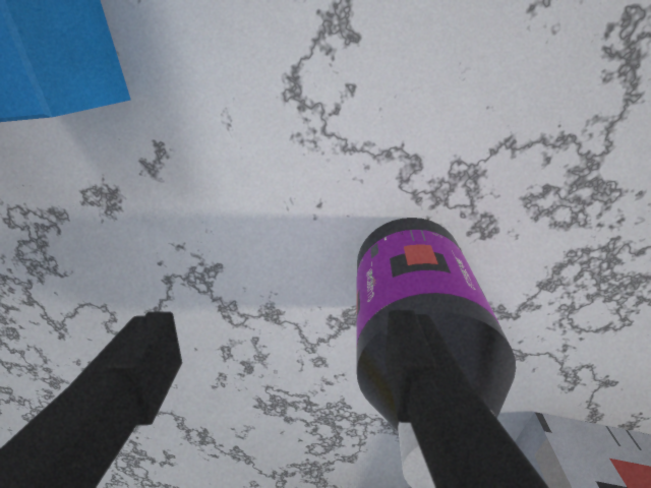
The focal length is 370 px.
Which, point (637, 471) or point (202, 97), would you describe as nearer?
point (202, 97)

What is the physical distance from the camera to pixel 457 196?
18.6 centimetres

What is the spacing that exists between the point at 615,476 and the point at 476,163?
0.20 meters

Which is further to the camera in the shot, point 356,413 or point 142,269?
point 356,413

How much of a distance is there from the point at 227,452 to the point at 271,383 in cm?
8.9

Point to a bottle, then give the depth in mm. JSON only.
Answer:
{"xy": [440, 291], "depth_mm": 134}

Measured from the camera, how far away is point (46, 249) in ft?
0.72

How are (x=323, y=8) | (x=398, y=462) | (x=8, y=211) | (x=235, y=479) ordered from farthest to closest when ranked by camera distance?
(x=235, y=479)
(x=398, y=462)
(x=8, y=211)
(x=323, y=8)

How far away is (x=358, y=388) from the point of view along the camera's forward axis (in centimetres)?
25.3

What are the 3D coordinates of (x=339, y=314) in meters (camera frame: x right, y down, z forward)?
(0.008, 0.043, 0.226)

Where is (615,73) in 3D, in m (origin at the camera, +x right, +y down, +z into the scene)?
(0.122, -0.071, 0.157)

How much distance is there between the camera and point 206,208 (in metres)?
0.20

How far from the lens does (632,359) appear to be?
22.4 cm

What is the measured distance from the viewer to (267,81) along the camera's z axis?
169 mm

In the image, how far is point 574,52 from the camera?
0.507ft

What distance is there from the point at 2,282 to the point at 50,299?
0.097 ft

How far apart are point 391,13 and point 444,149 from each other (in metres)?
0.06

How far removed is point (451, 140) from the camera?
0.572ft
